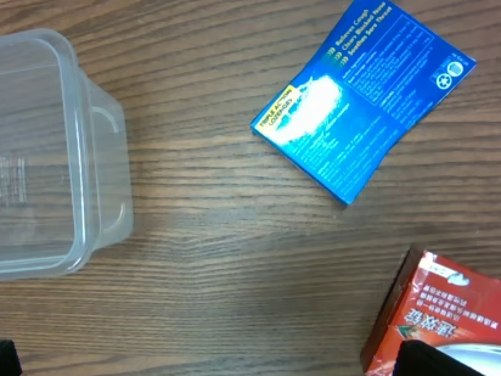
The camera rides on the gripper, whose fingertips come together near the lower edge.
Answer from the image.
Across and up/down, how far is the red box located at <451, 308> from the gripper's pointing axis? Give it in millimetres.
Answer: right: 146 / down: 72
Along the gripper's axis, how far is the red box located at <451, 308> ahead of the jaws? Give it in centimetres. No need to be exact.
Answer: 12
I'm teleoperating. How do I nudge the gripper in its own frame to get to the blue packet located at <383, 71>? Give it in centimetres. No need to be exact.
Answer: right: 11 / up: 5 / forward: 18
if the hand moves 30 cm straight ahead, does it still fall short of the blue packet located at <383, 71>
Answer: No.
